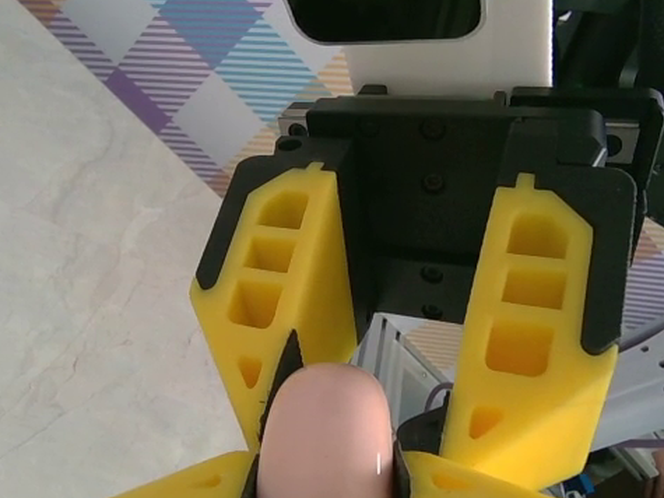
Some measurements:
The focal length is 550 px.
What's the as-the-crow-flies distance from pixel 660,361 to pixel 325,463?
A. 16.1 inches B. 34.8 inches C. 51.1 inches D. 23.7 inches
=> A
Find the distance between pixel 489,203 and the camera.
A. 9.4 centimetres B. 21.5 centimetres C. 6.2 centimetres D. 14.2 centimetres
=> D
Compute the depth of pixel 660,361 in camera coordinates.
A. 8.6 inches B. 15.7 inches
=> B
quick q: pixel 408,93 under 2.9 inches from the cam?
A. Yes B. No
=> B
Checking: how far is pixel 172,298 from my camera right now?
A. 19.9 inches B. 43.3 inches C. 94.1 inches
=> A
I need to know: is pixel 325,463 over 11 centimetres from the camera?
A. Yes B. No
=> B
